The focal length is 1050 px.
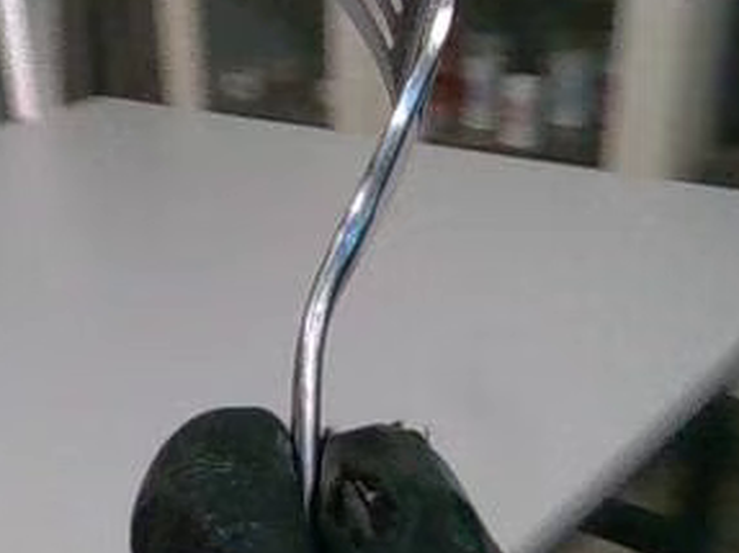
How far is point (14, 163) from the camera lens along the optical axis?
843 millimetres

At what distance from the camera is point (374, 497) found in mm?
77

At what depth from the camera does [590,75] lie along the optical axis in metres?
1.08

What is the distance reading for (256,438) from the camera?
0.09 metres

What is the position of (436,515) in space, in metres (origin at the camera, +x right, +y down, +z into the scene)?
(0.005, 0.017, 0.075)

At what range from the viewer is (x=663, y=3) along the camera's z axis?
998 millimetres

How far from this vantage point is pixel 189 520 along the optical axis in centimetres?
7.4

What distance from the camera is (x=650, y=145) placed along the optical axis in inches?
41.30

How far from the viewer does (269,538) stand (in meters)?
0.07

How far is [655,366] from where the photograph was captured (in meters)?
0.47
